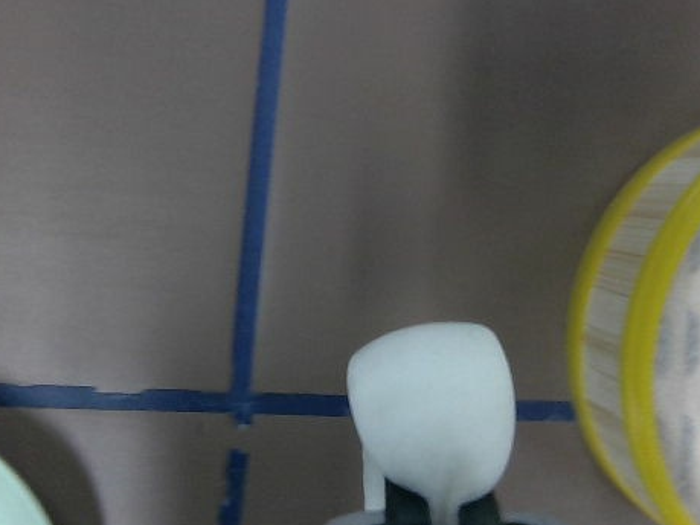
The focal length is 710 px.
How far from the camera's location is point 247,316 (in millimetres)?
326

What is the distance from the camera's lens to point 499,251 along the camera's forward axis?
0.34 m

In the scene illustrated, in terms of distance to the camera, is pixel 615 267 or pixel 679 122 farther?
pixel 679 122

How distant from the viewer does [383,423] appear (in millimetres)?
159

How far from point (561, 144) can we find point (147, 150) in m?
0.19

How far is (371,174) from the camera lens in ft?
1.07

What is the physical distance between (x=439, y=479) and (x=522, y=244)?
0.21 metres

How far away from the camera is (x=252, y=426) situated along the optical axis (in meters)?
0.33

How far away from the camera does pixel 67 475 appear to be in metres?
0.32

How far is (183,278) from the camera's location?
1.053 ft

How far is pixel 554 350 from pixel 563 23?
6.20 inches

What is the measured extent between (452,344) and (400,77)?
0.18 m

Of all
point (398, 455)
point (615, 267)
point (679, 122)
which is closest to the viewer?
point (398, 455)

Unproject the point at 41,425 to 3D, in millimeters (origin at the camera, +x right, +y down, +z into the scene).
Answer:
(-135, 71, 320)

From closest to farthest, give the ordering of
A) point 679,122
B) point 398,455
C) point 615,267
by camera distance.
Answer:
1. point 398,455
2. point 615,267
3. point 679,122

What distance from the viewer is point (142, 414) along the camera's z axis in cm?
32.5

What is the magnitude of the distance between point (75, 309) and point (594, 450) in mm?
245

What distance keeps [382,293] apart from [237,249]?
70mm

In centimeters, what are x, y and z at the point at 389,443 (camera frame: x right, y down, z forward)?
(0.9, 3.9, 15.5)

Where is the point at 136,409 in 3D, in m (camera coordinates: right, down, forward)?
(-0.096, 0.066, 0.324)

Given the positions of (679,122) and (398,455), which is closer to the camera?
(398,455)

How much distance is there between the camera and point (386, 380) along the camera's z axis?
166 millimetres
